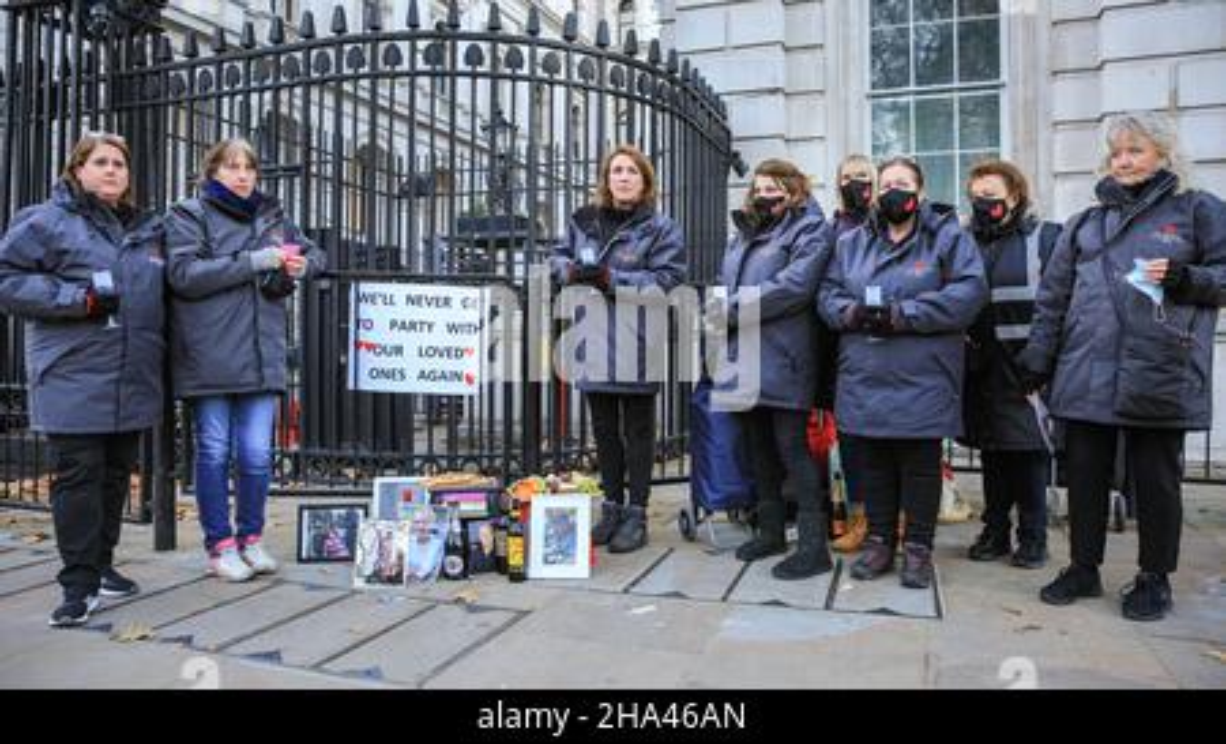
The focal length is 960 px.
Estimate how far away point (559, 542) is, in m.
4.48
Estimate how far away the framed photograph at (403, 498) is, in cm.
457.8
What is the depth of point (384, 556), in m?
4.36
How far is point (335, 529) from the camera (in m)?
4.79
